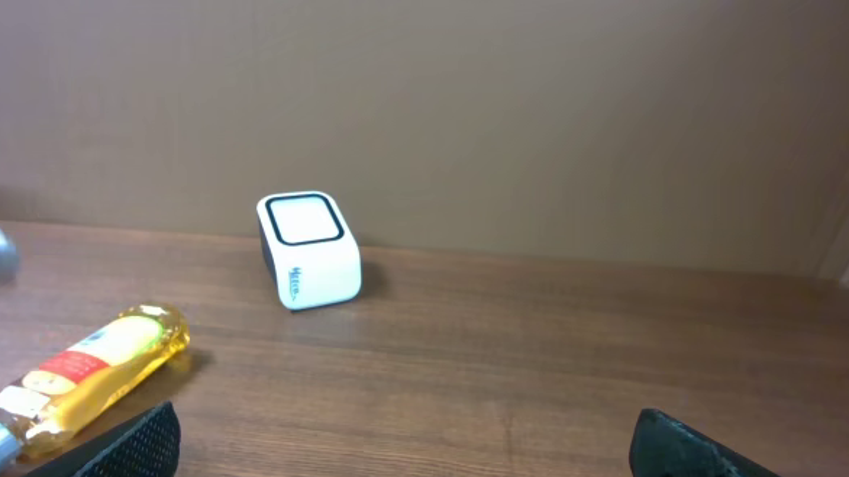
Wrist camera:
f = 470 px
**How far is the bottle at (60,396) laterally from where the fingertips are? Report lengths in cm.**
Estimate: 22.7 centimeters to the left.

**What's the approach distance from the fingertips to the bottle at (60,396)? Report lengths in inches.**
It's 6.5 inches.

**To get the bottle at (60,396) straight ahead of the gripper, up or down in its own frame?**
You'd move down.

